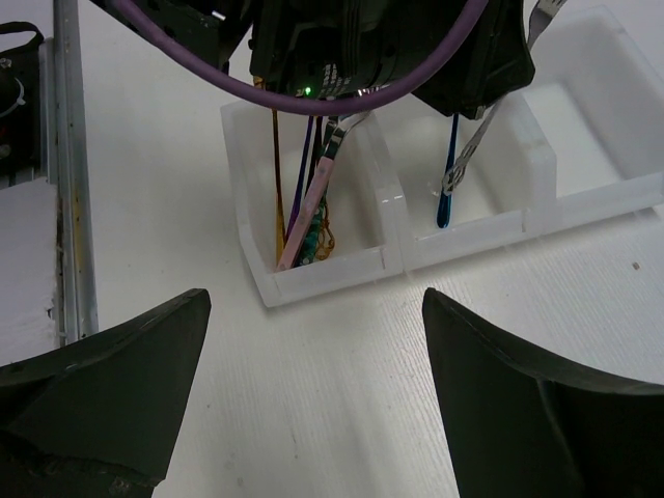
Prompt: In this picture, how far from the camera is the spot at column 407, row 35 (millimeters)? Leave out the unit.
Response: 203

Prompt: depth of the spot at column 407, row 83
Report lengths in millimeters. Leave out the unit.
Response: 188

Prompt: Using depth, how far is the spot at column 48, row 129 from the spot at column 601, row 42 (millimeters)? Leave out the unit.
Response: 604

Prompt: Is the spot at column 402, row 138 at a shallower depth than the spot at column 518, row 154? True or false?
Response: False.

